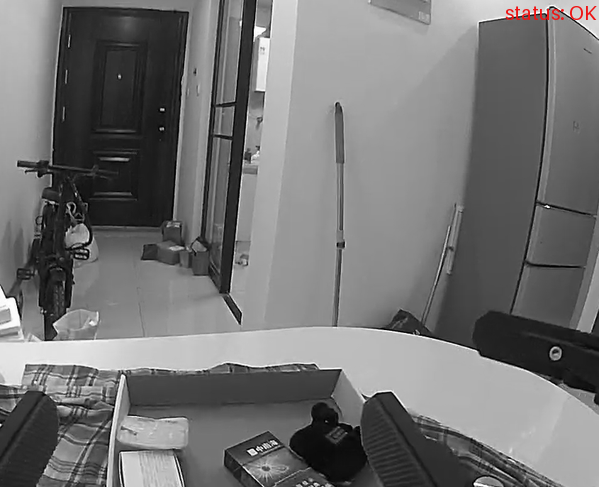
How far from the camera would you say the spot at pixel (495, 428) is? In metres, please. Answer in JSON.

{"value_m": 0.48}

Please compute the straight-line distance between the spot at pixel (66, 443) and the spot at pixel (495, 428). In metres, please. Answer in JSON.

{"value_m": 0.50}

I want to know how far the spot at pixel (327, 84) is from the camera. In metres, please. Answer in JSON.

{"value_m": 1.62}

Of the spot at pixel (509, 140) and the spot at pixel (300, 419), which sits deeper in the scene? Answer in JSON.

{"value": "spot at pixel (509, 140)"}

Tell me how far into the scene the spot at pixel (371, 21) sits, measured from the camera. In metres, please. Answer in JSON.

{"value_m": 1.62}

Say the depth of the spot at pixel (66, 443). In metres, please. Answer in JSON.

{"value_m": 0.33}

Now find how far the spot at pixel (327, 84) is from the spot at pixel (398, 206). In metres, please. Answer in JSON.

{"value_m": 0.60}

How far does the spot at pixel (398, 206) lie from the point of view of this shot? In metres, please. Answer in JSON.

{"value_m": 1.87}

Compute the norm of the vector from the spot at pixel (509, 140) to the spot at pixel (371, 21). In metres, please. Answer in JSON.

{"value_m": 0.76}

